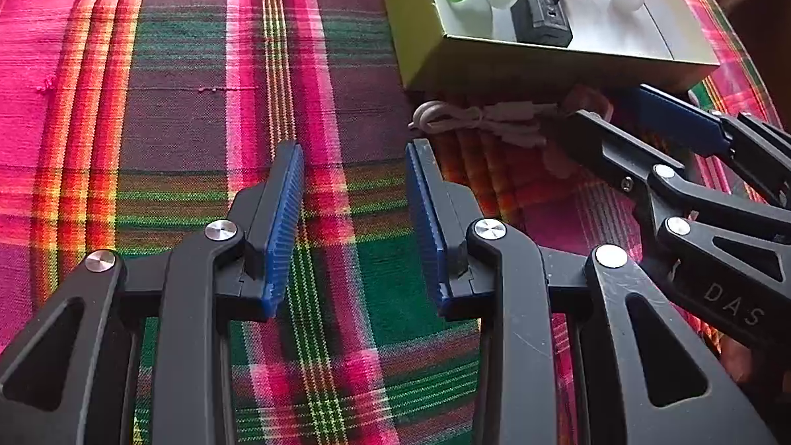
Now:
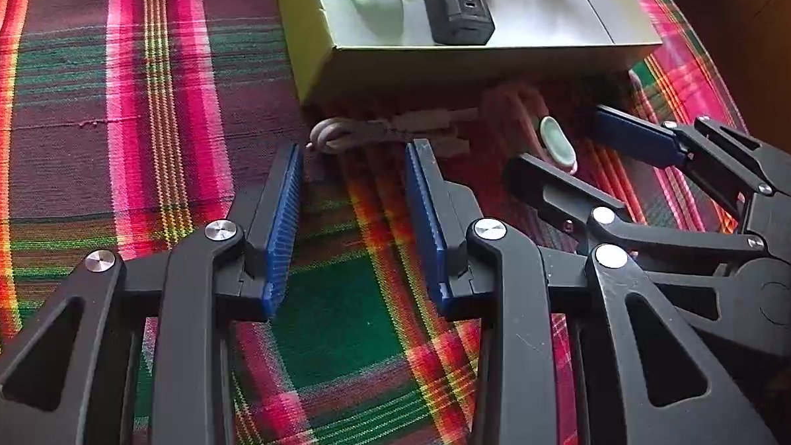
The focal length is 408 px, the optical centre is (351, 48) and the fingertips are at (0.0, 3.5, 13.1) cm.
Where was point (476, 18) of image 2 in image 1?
[557, 26]
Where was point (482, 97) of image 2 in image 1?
[560, 97]
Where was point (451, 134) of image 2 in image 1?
[534, 127]
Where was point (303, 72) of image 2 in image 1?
[409, 60]
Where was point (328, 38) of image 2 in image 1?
[439, 27]
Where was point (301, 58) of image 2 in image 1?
[406, 48]
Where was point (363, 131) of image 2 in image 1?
[459, 116]
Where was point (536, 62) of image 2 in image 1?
[607, 70]
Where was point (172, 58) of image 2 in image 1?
[289, 39]
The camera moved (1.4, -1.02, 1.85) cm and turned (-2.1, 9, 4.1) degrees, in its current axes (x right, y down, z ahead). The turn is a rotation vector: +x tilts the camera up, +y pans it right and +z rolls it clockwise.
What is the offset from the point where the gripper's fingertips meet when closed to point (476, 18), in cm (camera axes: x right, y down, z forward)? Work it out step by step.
Same point in image 1: (557, 26)
Lens distortion: too large to triangulate
Depth by eye ≈ 17.2 cm
Right of the camera = (x - centre x) · depth / focal length = (476 - 351) · 17.2 / 408 = 5.3 cm
Down from the camera = (y - centre y) · depth / focal length = (18 - 48) · 17.2 / 408 = -1.3 cm
Offset = (right, down, depth) - fingertips = (5.3, -1.3, 17.2) - (0.0, 3.5, 13.1) = (5.3, -4.8, 4.1) cm
Between the fingers? no
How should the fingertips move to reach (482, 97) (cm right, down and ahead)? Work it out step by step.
Same point in image 1: (560, 97)
Lens distortion: noticeable, but triangulation still works here
With the camera's turn undone = (560, 97) rotated by (2.1, -9, -4.1) degrees = (486, 67)
Shift in y = 67 - 97 = -30 px
Pixels from centre = 67 - 48 = 19 px
Depth = (focal length · move down - pixels from centre · move ahead) / shift = (408 · (-1.02) - 19 · 1.85) / (-30) = (-416.16 - 35.15) / (-30) = -451.31 / (-30) = 15.0 cm
Right of the camera ≈ 5.0 cm
Down from the camera ≈ 1.9 cm
Offset = (right, down, depth) - fingertips = (5.0, 1.9, 15.0) - (0.0, 3.5, 13.1) = (5.0, -1.6, 1.9) cm
Between the fingers? no
